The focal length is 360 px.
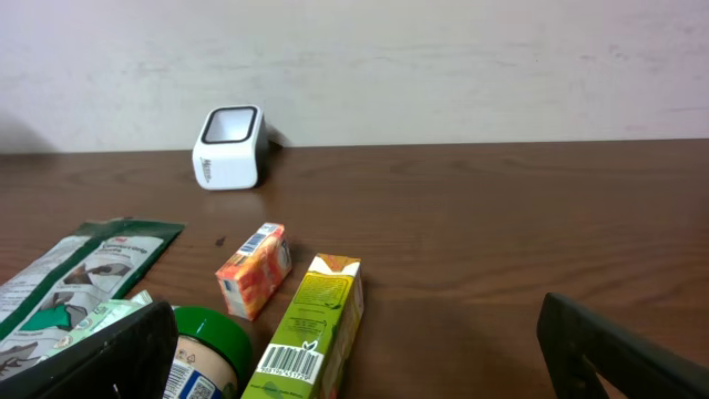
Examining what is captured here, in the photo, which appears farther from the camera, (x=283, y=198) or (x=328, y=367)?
(x=283, y=198)

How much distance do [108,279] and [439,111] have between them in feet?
1.597

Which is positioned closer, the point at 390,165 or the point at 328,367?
the point at 328,367

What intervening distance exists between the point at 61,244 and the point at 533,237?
1.718 ft

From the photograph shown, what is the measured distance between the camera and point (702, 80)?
1.665ft

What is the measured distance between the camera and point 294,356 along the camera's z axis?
0.210 m

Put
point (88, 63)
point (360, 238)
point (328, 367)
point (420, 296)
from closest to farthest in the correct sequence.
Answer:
point (328, 367) → point (420, 296) → point (360, 238) → point (88, 63)

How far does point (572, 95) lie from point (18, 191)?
86.5 cm

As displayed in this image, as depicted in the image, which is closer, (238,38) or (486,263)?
(486,263)

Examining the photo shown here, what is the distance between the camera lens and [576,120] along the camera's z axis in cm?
55.4

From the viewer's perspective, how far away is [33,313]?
12.17 inches

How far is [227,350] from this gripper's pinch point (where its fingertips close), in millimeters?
161

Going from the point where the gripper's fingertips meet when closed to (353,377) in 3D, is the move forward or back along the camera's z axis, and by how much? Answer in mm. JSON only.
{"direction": "forward", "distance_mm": 162}

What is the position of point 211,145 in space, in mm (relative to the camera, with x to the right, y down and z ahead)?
(-190, -71, 486)

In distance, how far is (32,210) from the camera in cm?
50.0

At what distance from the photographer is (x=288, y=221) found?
1.421 ft

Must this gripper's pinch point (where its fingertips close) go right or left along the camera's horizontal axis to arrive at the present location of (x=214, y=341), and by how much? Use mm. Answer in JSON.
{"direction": "left", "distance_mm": 84}

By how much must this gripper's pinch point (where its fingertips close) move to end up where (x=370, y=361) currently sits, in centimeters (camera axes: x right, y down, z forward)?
(1.5, 8.7, 17.2)

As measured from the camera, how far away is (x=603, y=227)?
1.254ft

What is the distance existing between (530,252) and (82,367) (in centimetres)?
37.2

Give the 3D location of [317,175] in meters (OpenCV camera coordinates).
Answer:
(-0.049, -0.033, 0.533)

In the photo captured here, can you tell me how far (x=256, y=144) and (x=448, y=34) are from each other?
312mm

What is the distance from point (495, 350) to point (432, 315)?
0.054 m

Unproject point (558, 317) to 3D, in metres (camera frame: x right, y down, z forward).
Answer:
(0.051, 0.029, 0.087)

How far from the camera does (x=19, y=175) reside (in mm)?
608

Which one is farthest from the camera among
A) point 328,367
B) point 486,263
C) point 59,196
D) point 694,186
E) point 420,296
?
point 59,196

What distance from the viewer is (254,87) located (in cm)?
57.9
